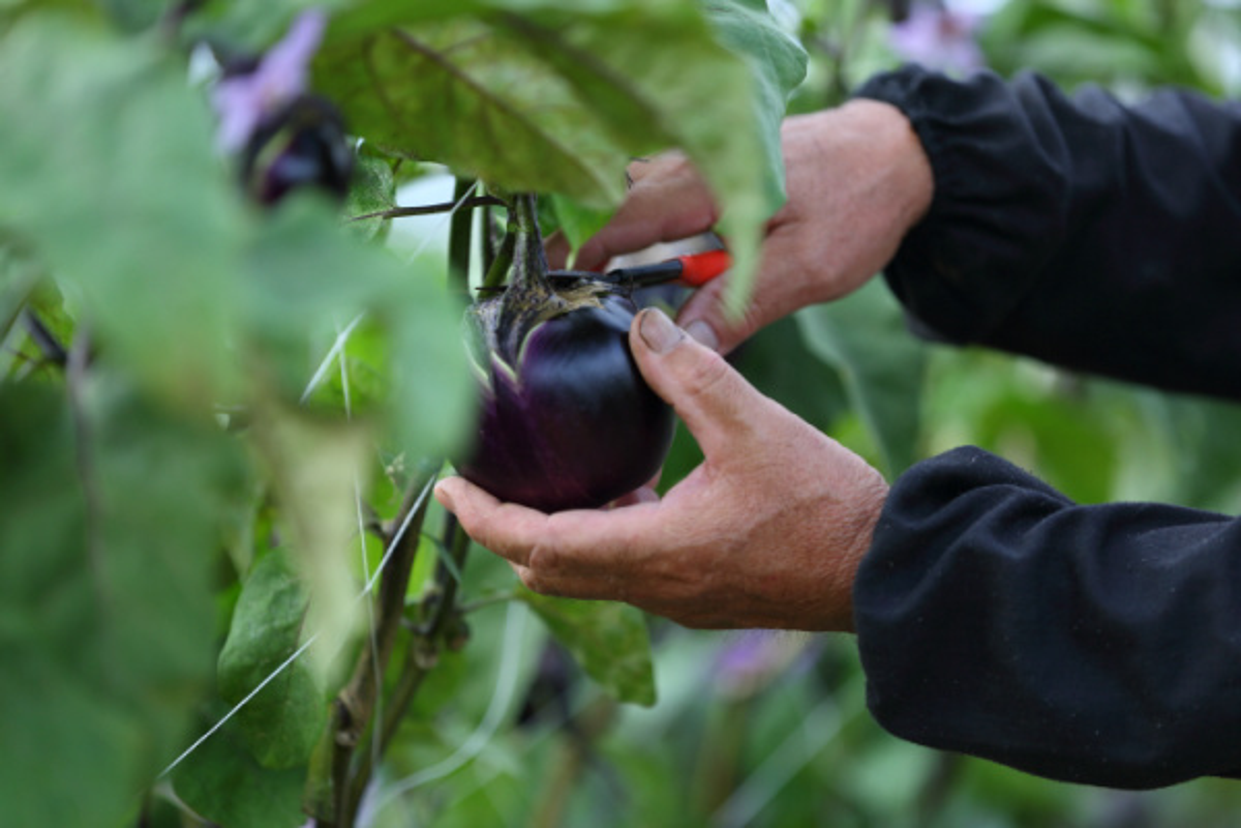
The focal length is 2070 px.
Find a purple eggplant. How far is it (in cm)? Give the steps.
Position in the image: (561, 392)
Opposite edges: (520, 197), (586, 508)
Size in the image = √((586 − 520)² + (508 − 197)²) = 318 px
Real size ≈ 12.8 cm
Depth = focal length × real size / size in the image = 2070 × 12.8 / 318 = 83.3 cm
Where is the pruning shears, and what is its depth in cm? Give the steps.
Position in the image: (660, 272)
Opposite edges: (549, 276), (731, 265)
Size in the image = √((731 − 549)² + (276 − 265)²) = 182 px
Real size ≈ 8.9 cm
Depth = focal length × real size / size in the image = 2070 × 8.9 / 182 = 101.2 cm
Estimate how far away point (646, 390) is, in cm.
85.8
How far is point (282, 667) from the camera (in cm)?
84.9
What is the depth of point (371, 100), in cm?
69.0
